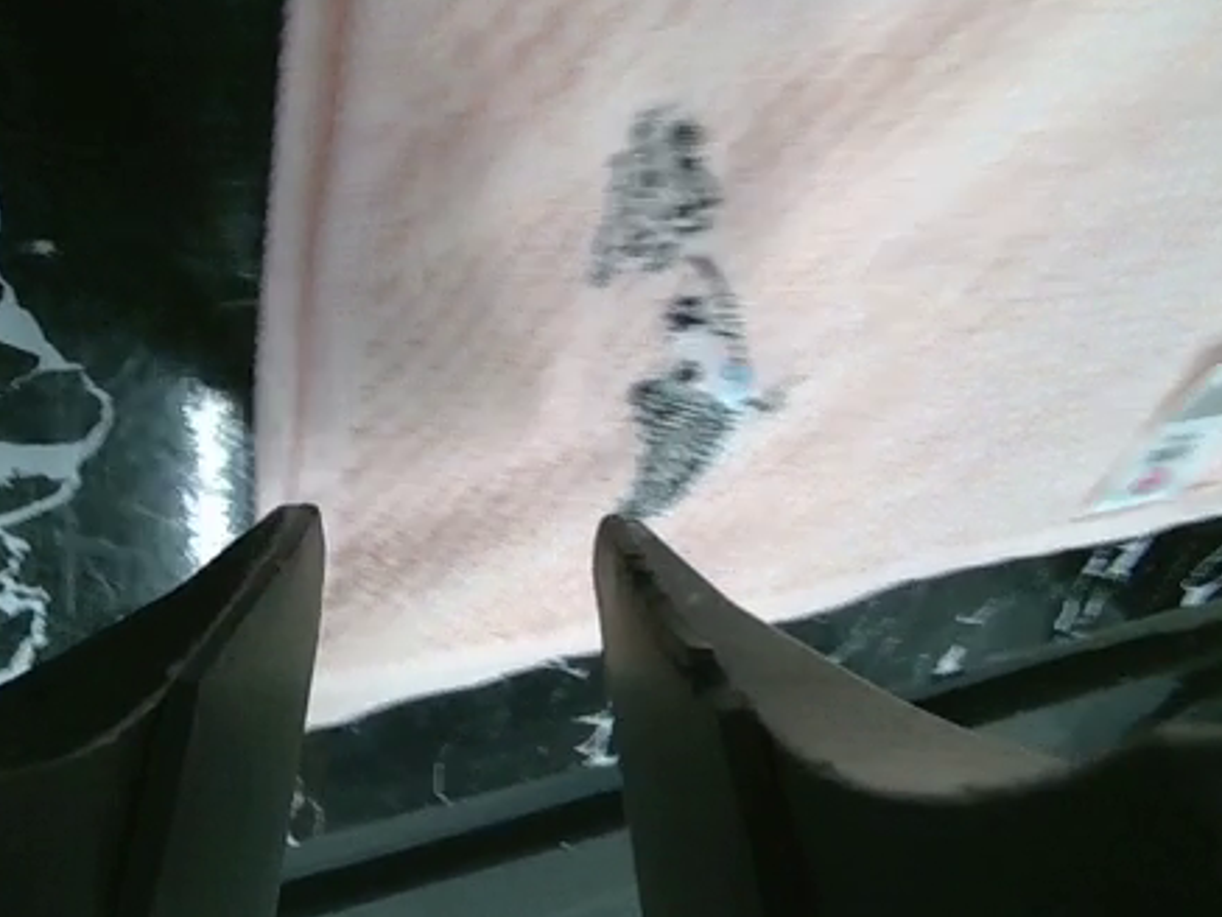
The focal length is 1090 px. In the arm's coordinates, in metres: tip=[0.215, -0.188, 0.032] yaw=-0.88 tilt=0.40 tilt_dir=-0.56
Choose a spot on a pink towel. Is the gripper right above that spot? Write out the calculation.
Pink towel: pixel (817, 124)
Where the gripper would land: (403, 431)
Error right in the image ≈ 0.061 m
Error up in the image ≈ 0.041 m
Image right, in the arm's axes = (cos(yaw), sin(yaw)) = (cos(-0.88), sin(-0.88)) = (0.637, -0.771)
Image up, in the arm's axes = (-sin(yaw), cos(yaw)) = (0.771, 0.637)
Move = error right * image right + error up * image up = 0.061 * (0.637, -0.771) + 0.041 * (0.771, 0.637) = (0.070, -0.021) m
New position = tip + move = (0.215, -0.188) + (0.070, -0.021) = (0.285, -0.209) m
Length of the move = sqrt(0.070^2 + (-0.021)^2) = 0.073 m
Lined up (within 0.02 m)? 0.073 >= 0.02, so no
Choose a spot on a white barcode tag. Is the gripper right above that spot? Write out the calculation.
White barcode tag: pixel (1178, 451)
Where the gripper would land: (403, 431)
Error right in the image ≈ 0.198 m
Error up in the image ≈ -0.071 m
Image right, in the arm's axes = (cos(yaw), sin(yaw)) = (cos(-0.88), sin(-0.88)) = (0.637, -0.771)
Image up, in the arm's axes = (-sin(yaw), cos(yaw)) = (0.771, 0.637)
Move = error right * image right + error up * image up = 0.198 * (0.637, -0.771) + (-0.071) * (0.771, 0.637) = (0.071, -0.198) m
New position = tip + move = (0.215, -0.188) + (0.071, -0.198) = (0.286, -0.386) m
Length of the move = sqrt(0.071^2 + (-0.198)^2) = 0.210 m
Lined up (within 0.02 m)? 0.210 >= 0.02, so no
